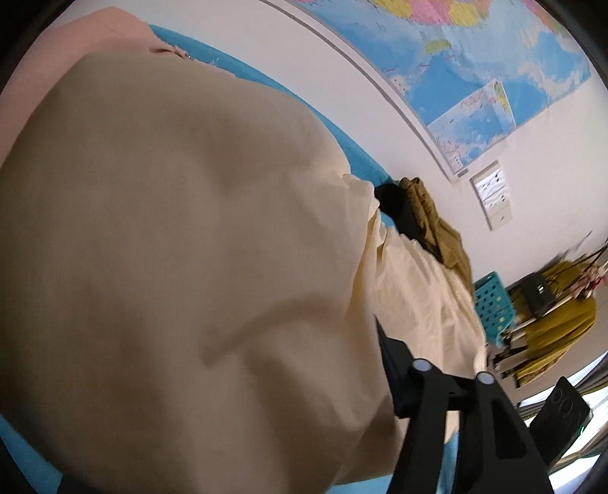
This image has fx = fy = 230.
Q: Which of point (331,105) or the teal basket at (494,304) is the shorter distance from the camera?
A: point (331,105)
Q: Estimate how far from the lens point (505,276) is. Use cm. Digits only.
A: 71.6
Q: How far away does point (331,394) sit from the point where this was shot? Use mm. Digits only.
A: 66
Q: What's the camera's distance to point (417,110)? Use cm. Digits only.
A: 26.5
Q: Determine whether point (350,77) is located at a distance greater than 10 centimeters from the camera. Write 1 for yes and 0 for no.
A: 1
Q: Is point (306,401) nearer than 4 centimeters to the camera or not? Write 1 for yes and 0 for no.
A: 0
